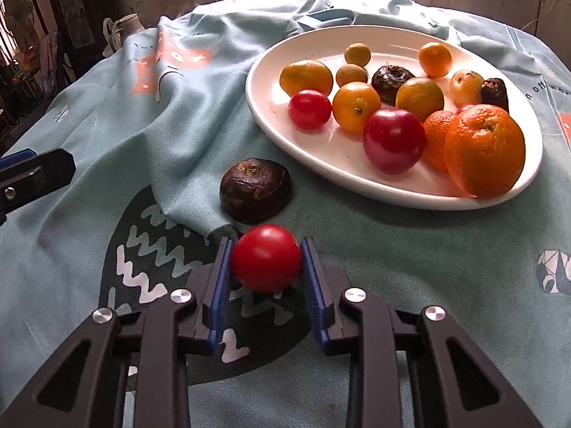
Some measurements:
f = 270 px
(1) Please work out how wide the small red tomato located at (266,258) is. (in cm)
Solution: 3.2
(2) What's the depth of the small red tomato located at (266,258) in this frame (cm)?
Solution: 10.8
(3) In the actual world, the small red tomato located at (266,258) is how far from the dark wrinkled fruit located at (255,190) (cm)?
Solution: 4.6
